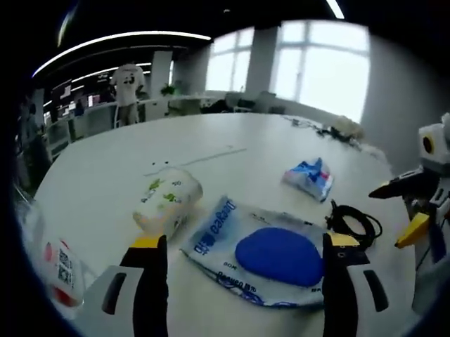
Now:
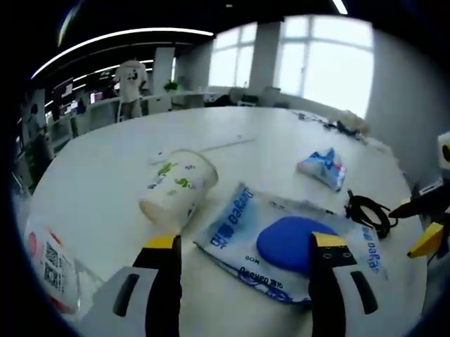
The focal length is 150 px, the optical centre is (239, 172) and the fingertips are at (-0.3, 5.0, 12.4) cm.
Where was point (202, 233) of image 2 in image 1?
[187, 241]
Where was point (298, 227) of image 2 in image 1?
[275, 238]
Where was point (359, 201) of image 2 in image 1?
[344, 211]
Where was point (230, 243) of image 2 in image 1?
[211, 251]
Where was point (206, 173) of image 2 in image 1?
[191, 188]
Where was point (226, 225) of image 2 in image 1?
[208, 235]
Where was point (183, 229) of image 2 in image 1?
[170, 239]
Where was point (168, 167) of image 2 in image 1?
[157, 183]
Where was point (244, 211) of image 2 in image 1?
[225, 222]
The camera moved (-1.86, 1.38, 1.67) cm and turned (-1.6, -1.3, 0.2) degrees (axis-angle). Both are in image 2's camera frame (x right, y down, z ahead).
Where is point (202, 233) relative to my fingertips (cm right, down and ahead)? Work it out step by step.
In image 1: (187, 241)
Lens distortion: too large to triangulate
Estimated depth: about 13.3 cm
Right of the camera: about -3.6 cm
Down from the camera: about 5.9 cm
Offset = (right, down, depth) - fingertips = (-3.6, 5.9, 13.3) - (-0.3, 5.0, 12.4) = (-3.3, 0.9, 0.9) cm
Between the fingers? maybe
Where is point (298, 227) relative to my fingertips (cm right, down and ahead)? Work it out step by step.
In image 1: (275, 238)
Lens distortion: too large to triangulate
Estimated depth: about 15.4 cm
Right of the camera: about 6.8 cm
Down from the camera: about 6.3 cm
Offset = (right, down, depth) - fingertips = (6.8, 6.3, 15.4) - (-0.3, 5.0, 12.4) = (7.1, 1.3, 3.0) cm
Between the fingers? no
